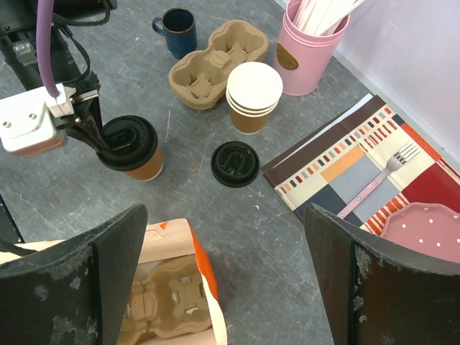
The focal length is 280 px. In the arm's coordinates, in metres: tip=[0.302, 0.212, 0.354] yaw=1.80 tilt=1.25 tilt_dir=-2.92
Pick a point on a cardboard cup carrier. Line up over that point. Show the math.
Cardboard cup carrier: at (162, 302)
Spot straight below the gripper: (217, 262)
Gap right in the image ≈ -0.083 m
Gap up in the image ≈ -0.059 m
Image right, in the arm's axes = (cos(yaw), sin(yaw)) = (cos(1.80), sin(1.80)) = (-0.227, 0.974)
Image up, in the arm's axes = (-sin(yaw), cos(yaw)) = (-0.974, -0.227)
Move = gap right × image right + gap up × image up = -0.083 × (-0.227, 0.974) + (-0.059) × (-0.974, -0.227) = (0.076, -0.067) m
Goal = tip + move = (0.302, 0.212) + (0.076, -0.067) = (0.378, 0.145) m
Distance to move = √(0.076² + (-0.067)²) = 0.101 m
Lined up before moving (within 0.02 m)? 0.101 ≥ 0.02, so no
